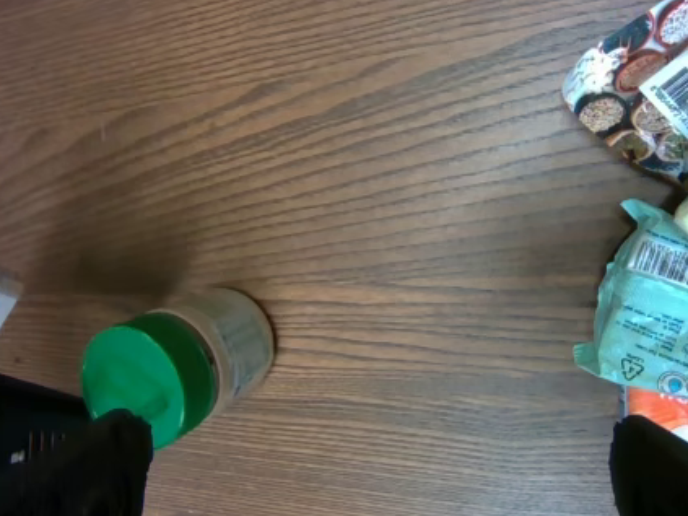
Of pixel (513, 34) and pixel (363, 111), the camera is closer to pixel (513, 34).
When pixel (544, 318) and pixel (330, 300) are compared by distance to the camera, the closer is pixel (544, 318).
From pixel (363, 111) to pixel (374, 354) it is 13.7cm.
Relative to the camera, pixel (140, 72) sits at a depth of 34.2cm.
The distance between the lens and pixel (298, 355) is 32.9cm.
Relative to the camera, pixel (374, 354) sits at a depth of 30.7cm.
